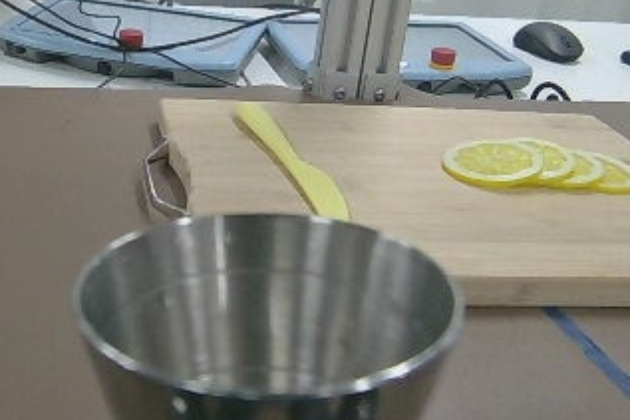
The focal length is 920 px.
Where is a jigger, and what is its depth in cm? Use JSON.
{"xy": [267, 351], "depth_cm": 14.5}
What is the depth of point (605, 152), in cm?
61.7
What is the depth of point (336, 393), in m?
0.107
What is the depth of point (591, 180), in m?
0.551
